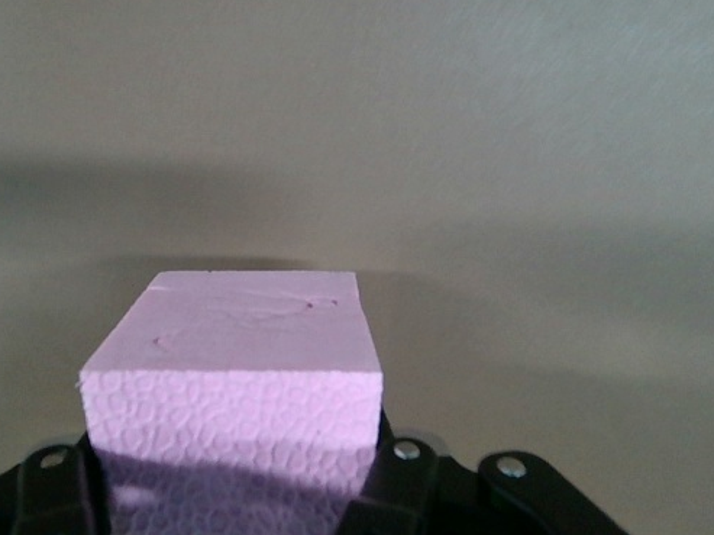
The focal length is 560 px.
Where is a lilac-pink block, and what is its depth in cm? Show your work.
Pixel: (232, 392)
Endpoints: (84, 403), (380, 403)
Size in pixels = 380 - 84 = 296 px
Physical size ≈ 6.0 cm
Distance = focal length · physical size / size in pixels = 560 · 6.0 / 296 = 11.4 cm
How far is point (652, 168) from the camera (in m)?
0.191
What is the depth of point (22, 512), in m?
0.095
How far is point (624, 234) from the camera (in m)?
0.195
